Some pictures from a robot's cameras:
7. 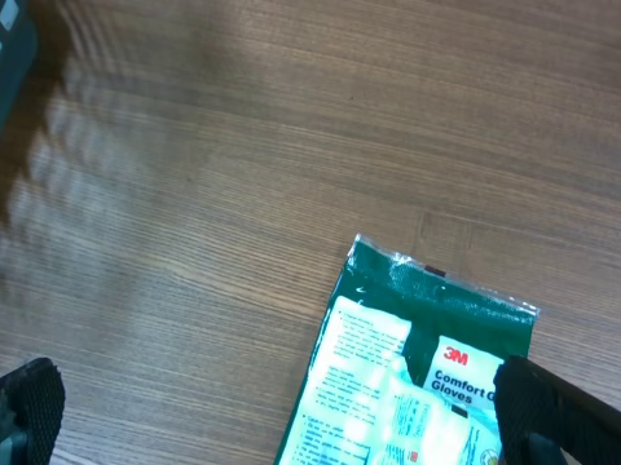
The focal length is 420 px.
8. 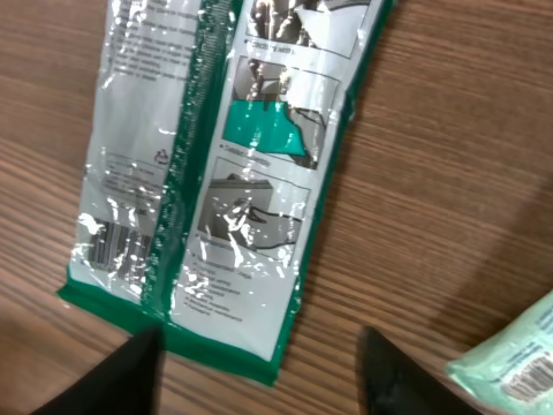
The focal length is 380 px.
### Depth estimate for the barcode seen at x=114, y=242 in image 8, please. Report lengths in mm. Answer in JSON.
{"estimate_mm": 204}

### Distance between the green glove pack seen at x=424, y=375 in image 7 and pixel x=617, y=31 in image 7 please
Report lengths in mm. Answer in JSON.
{"estimate_mm": 338}

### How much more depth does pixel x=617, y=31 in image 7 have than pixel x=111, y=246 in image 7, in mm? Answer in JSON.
{"estimate_mm": 88}

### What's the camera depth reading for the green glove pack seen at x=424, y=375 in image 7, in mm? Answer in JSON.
{"estimate_mm": 272}

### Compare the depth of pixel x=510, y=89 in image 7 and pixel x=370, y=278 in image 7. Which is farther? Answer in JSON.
{"estimate": "pixel x=510, y=89 in image 7"}

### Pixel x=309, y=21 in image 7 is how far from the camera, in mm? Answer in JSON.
{"estimate_mm": 345}

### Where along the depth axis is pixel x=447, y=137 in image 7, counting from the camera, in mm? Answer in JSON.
{"estimate_mm": 331}

